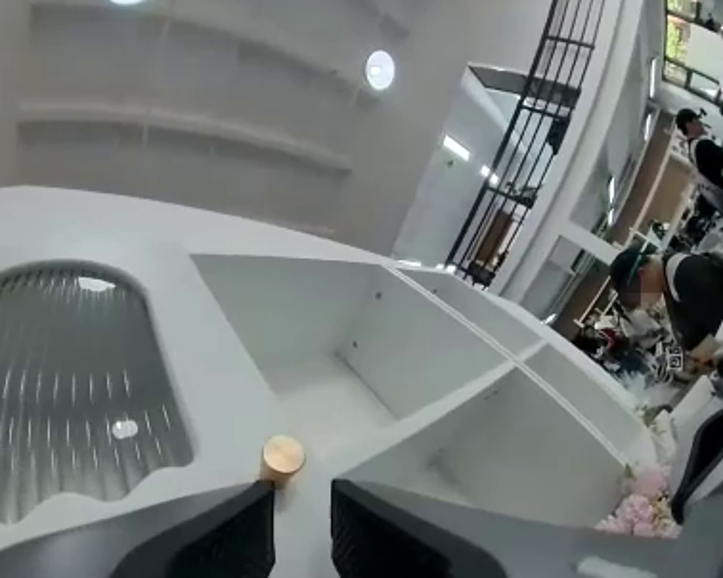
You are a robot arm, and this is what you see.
What is the distance between the spot at (123, 115) and the spot at (402, 92), measured point to point? Report lengths in m. Tell me briefly. Answer: Around 4.02 m.
Is the spot at (341, 284) set back farther from the camera than the spot at (280, 167)? Write 1 for yes and 0 for no. Answer: 0
What's the distance to the spot at (402, 92) from the camera position? Report lengths in m. Answer in a sentence. Answer: It's roughly 4.46 m from the lens.
distance camera the spot at (368, 90)
Report lengths in m. Tell me briefly. Answer: Close to 4.36 m.
Tell which is farther away: the spot at (203, 196) or the spot at (129, 113). Answer in a sentence. Answer: That's the spot at (203, 196).
From the spot at (368, 90), how far is the spot at (129, 113)? Report lengths in m. Tell me briefly. Answer: Straight line: 3.44 m.
